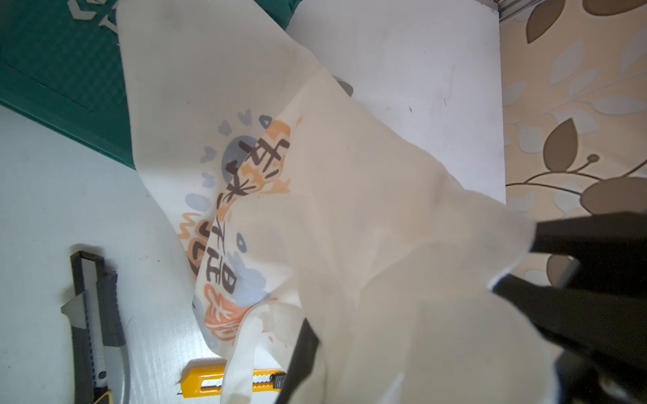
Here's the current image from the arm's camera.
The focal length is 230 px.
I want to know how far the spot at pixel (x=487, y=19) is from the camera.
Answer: Estimated at 489mm.
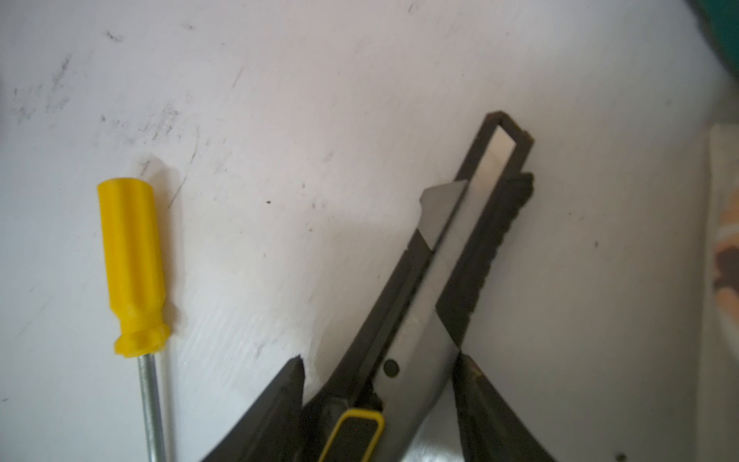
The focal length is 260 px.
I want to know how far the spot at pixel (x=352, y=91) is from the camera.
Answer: Estimated at 112mm.
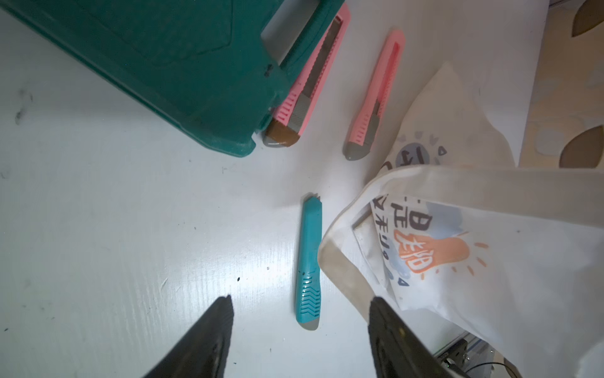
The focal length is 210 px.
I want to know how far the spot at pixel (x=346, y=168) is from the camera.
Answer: Estimated at 259mm.
